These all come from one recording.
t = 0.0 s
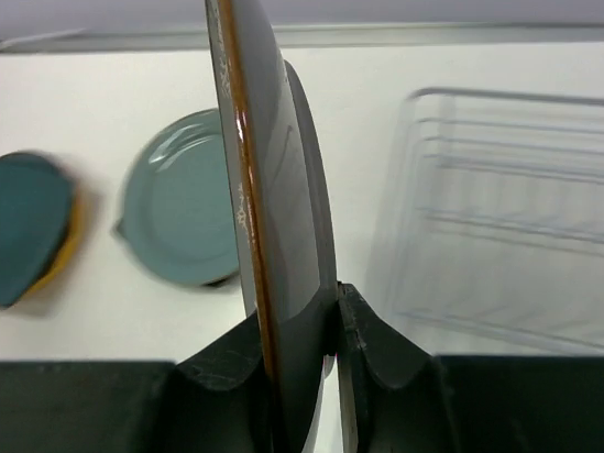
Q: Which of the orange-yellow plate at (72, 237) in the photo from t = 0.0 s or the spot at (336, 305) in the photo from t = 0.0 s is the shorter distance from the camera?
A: the spot at (336, 305) in the photo from t = 0.0 s
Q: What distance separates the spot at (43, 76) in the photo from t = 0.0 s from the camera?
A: 69.9 cm
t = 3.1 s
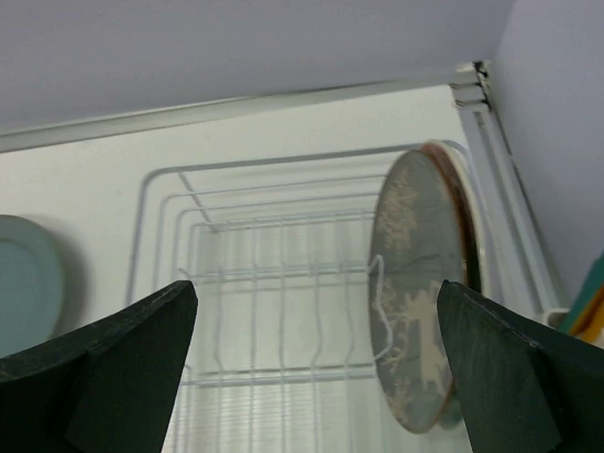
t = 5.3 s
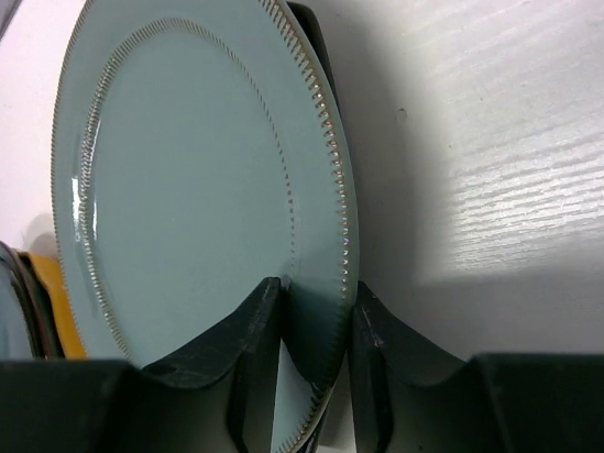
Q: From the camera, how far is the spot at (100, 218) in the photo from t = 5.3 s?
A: 24.8 cm
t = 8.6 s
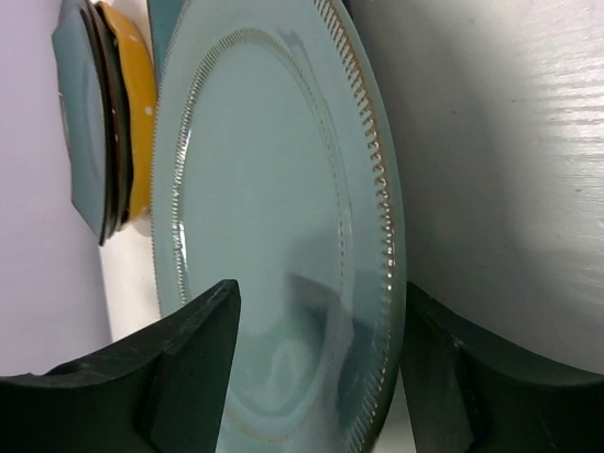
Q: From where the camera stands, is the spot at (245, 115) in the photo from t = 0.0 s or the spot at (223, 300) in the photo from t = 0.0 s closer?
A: the spot at (245, 115) in the photo from t = 0.0 s
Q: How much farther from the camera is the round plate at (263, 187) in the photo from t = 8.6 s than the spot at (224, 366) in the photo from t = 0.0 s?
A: 11.1 cm
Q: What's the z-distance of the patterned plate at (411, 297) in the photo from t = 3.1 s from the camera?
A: 34.5 cm
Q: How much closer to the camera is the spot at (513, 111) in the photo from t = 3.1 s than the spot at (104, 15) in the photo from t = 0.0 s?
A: 14.2 cm
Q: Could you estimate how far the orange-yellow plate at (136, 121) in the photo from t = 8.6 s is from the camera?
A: 31.2 cm
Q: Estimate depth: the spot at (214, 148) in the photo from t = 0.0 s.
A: 53.9 cm
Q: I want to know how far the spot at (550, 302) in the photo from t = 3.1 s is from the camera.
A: 45.1 cm
